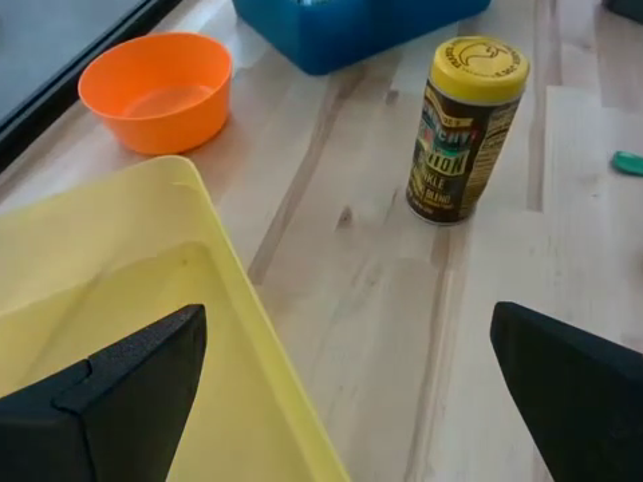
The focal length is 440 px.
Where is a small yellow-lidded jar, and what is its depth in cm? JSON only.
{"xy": [481, 68], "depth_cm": 21.4}
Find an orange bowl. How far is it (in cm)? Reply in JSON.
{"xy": [153, 86], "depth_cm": 38.6}
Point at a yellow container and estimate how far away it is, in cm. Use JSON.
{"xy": [26, 288], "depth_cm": 26.2}
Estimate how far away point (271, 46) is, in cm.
43.8
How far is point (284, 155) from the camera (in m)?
0.340
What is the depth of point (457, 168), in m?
0.252
